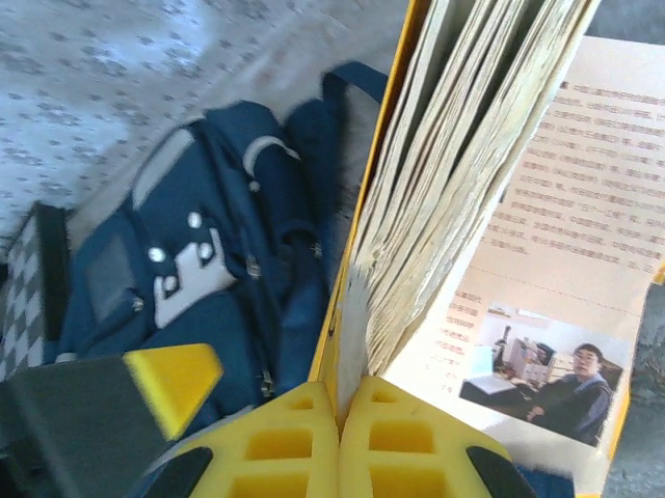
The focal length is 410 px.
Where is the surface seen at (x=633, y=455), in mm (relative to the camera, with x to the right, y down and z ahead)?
(144, 100, 194)

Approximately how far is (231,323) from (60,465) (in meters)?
0.173

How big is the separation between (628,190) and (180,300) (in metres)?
0.341

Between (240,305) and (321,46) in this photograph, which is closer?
(240,305)

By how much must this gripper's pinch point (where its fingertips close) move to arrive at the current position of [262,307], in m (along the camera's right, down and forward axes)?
(-0.054, 0.008, 0.206)

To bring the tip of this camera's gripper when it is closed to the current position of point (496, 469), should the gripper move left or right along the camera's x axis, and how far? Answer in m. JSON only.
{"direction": "right", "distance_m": 0.022}

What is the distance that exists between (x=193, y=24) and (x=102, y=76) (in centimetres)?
13.8

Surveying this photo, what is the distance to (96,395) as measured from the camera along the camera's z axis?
0.447 ft

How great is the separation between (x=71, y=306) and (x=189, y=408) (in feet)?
1.424

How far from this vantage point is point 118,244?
17.66 inches

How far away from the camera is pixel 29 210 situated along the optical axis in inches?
27.65

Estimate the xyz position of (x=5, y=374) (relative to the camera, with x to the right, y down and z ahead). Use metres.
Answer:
(-0.490, 0.186, 0.600)

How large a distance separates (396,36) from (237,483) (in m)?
0.360

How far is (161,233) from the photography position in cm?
39.2

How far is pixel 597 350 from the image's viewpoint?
200 millimetres

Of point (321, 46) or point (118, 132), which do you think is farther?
point (118, 132)

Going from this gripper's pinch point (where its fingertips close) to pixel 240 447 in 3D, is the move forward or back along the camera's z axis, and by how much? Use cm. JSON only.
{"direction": "back", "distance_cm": 2.8}

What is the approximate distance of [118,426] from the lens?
13.6cm

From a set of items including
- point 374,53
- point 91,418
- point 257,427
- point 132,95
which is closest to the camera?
point 257,427

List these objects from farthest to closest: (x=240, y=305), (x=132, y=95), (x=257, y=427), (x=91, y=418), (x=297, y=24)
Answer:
1. (x=132, y=95)
2. (x=297, y=24)
3. (x=240, y=305)
4. (x=91, y=418)
5. (x=257, y=427)

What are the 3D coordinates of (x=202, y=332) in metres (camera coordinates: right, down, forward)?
(-0.103, 0.065, 0.317)

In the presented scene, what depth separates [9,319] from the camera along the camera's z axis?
64.0cm

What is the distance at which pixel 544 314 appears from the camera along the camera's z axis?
21.2 cm

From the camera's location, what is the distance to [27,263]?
2.123 ft

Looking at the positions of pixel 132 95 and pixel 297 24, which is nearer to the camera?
pixel 297 24

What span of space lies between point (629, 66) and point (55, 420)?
0.308m

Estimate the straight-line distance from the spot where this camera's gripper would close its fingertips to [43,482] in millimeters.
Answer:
109
